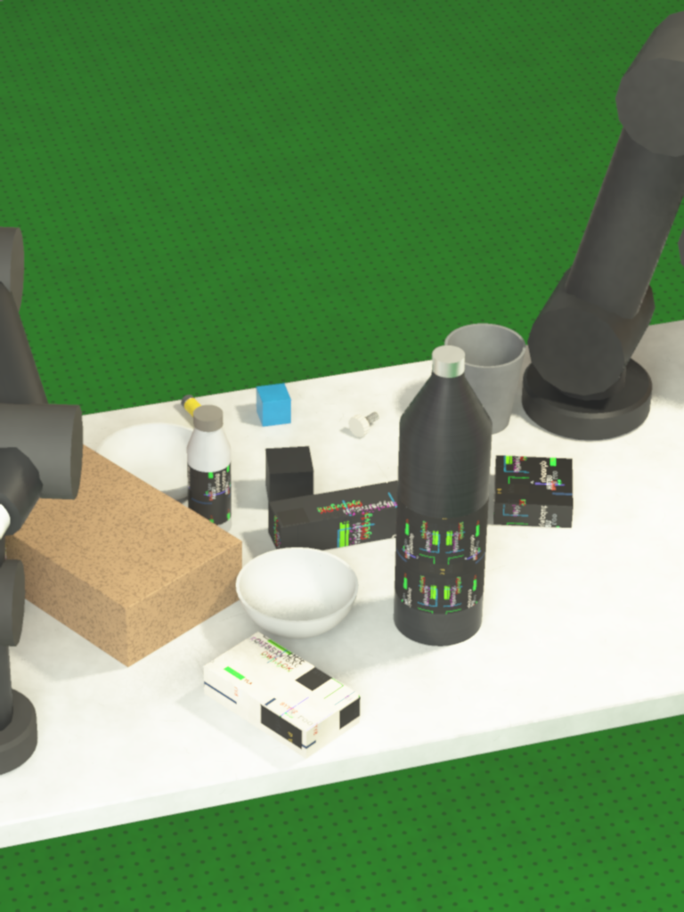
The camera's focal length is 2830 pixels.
line length the bowl at (297, 591) to the bolt at (362, 423) ... 1 foot
3D dist the spot at pixel (618, 150) to the cup at (492, 367) ... 1 foot
real distance the bottle at (442, 507) to the spot at pixel (549, 494) ... 1 foot
the spot at pixel (209, 514) depth from viewpoint ... 9 feet
the bowl at (297, 591) distance to camera ... 9 feet
camera-to-spot at pixel (274, 372) distance ... 14 feet
the bottle at (442, 507) z-depth ... 9 feet
